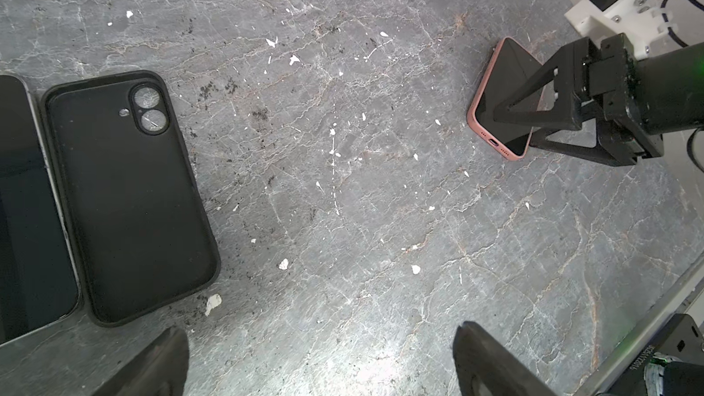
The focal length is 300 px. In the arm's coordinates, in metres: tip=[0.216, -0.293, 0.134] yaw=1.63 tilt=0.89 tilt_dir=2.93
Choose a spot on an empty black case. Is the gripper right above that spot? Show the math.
Empty black case: pixel (129, 196)
Where the gripper would land: (263, 325)
Offset right in the image ~ -0.094 m
Offset up in the image ~ 0.076 m
Image right, in the arm's axes = (cos(yaw), sin(yaw)) = (cos(1.63), sin(1.63)) = (-0.059, 0.998)
Image up, in the arm's axes = (-sin(yaw), cos(yaw)) = (-0.998, -0.059)
Move = offset right * image right + offset up * image up = -0.094 * (-0.059, 0.998) + 0.076 * (-0.998, -0.059) = (-0.070, -0.098) m
Goal = tip + move = (0.216, -0.293) + (-0.070, -0.098) = (0.146, -0.391) m
Length of the move = sqrt((-0.070)**2 + (-0.098)**2) = 0.120 m
Lined up (within 0.02 m)? 0.120 >= 0.02, so no
